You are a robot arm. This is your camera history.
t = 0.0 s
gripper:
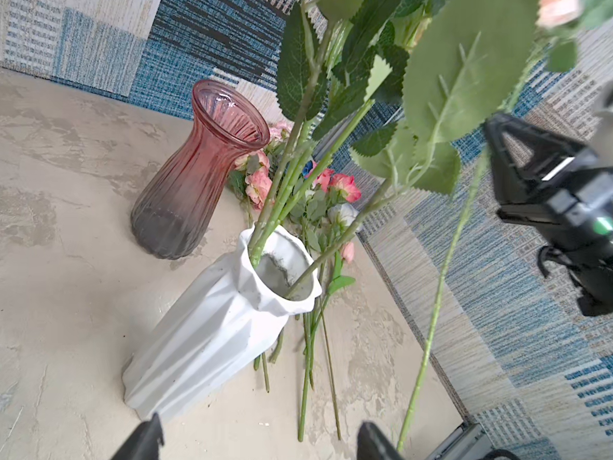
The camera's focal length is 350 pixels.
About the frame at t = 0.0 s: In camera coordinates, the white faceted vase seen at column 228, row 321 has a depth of 246 millimetres.
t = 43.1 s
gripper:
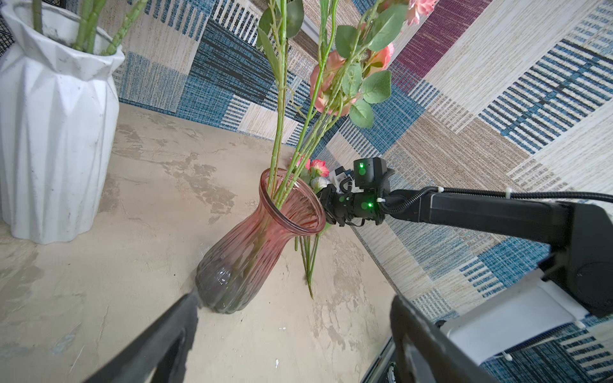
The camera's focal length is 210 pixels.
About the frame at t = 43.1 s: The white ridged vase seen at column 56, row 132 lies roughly 249 millimetres from the fingertips.
